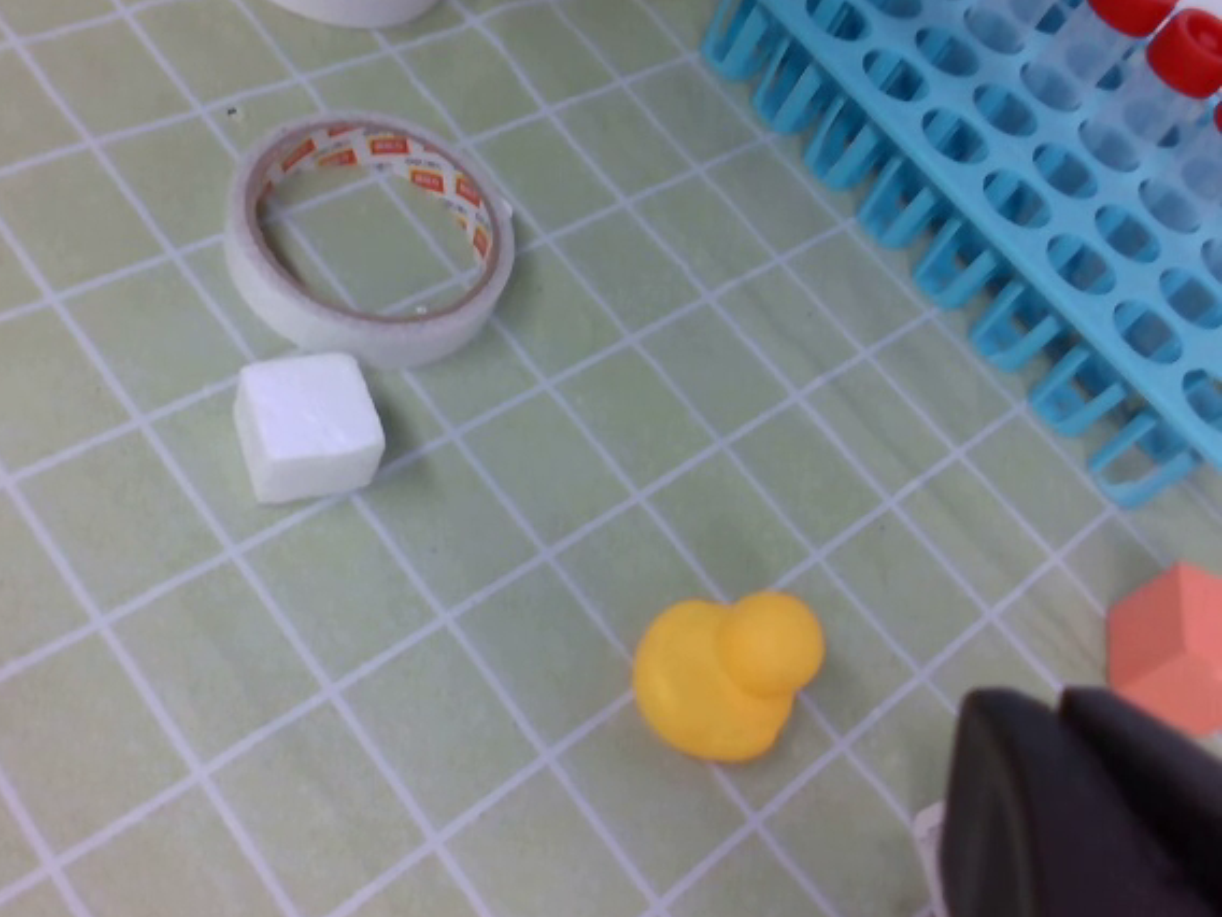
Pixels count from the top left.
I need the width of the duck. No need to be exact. roughly 5 centimeters
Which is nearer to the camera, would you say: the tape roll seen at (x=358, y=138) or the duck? The duck is closer to the camera.
